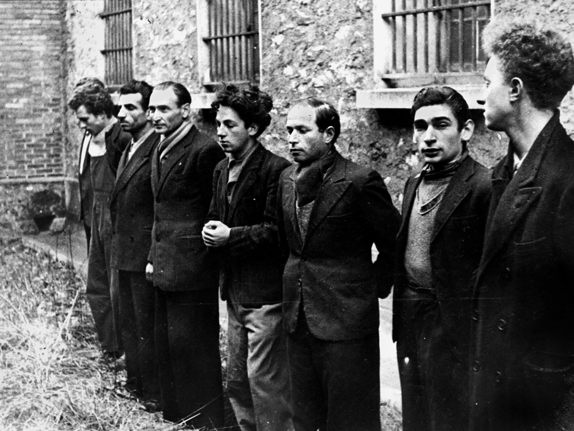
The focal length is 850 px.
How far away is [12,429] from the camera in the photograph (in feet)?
16.7

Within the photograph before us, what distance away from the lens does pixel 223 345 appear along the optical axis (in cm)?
675

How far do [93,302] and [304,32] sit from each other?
2.76 meters

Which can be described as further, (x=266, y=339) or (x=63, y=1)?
(x=63, y=1)

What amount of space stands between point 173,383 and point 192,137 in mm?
1529

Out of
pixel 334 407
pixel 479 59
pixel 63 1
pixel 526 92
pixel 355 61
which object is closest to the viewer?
pixel 526 92

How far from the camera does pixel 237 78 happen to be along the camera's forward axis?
8.36m

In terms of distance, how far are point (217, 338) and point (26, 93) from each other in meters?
8.71

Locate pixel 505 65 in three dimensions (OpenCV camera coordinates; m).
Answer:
(0.71, -0.49, 2.78)

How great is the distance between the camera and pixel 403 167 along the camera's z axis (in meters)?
5.90

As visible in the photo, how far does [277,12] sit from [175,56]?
2.31 m

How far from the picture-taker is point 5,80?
41.1 feet

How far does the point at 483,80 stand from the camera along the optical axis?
5172 mm

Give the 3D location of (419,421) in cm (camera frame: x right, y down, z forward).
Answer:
(57, 89, 370)

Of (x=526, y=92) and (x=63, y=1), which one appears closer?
(x=526, y=92)

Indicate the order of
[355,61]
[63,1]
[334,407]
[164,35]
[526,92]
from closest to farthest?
[526,92]
[334,407]
[355,61]
[164,35]
[63,1]

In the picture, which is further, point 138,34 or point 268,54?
point 138,34

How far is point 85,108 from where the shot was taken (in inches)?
276

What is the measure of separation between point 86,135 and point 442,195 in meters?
4.44

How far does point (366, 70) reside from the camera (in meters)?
6.20

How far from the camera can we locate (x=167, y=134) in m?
5.31

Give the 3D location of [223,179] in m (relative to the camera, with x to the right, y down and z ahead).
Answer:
(-0.35, -0.20, 4.74)

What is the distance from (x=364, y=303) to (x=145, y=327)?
2.12 m
